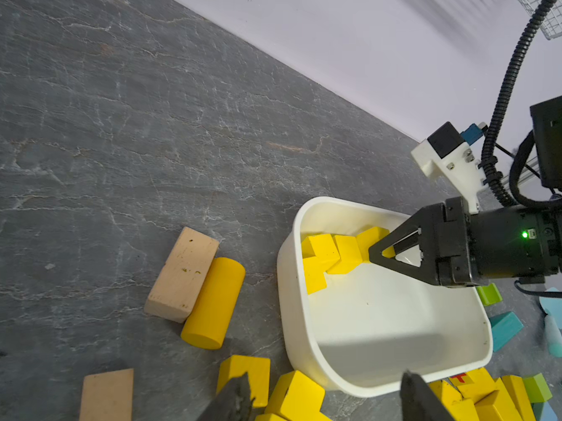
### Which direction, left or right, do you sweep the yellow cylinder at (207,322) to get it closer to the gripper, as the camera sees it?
right

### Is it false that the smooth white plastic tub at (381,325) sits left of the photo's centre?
yes

